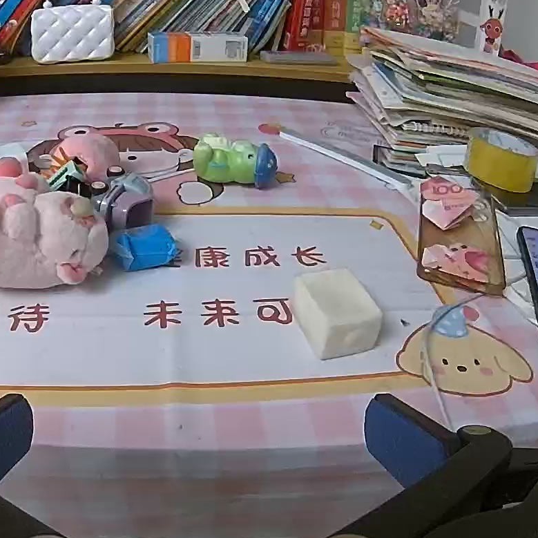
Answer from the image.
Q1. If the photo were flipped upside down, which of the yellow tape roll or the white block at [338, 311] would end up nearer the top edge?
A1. The white block

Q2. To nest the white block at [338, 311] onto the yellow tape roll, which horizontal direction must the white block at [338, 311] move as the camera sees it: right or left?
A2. Right

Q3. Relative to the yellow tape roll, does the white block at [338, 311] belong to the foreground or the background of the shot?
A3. The foreground

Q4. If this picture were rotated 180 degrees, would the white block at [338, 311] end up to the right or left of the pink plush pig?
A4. Left

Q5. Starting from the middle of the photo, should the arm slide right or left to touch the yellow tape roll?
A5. Right

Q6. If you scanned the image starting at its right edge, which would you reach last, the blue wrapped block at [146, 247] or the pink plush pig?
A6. The pink plush pig

